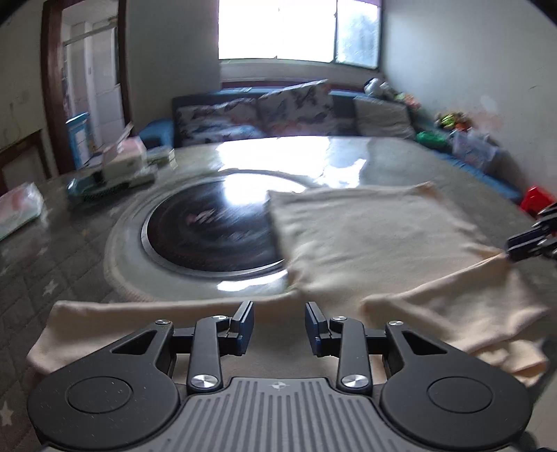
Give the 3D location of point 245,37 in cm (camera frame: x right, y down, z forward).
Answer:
(-34.1, -221.0, 204.1)

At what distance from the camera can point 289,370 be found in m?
0.153

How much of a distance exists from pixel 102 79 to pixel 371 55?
4012 mm

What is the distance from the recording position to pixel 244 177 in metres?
0.411

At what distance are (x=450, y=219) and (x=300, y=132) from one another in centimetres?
174.1

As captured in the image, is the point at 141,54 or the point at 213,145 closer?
the point at 213,145

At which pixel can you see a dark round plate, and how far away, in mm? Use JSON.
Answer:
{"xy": [212, 233], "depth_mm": 288}

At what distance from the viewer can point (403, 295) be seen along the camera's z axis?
0.628 ft

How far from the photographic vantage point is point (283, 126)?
1819 mm

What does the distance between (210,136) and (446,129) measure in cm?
202.7

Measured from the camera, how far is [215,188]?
0.379 m

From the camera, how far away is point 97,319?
6.44 inches

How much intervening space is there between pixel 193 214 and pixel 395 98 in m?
2.639

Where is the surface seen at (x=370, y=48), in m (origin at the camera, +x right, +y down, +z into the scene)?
(1.155, -2.479, 2.346)

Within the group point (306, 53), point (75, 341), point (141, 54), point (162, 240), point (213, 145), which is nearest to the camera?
point (75, 341)

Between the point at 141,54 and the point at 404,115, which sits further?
the point at 404,115

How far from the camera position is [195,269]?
0.787ft

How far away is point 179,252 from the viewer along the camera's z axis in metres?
0.258
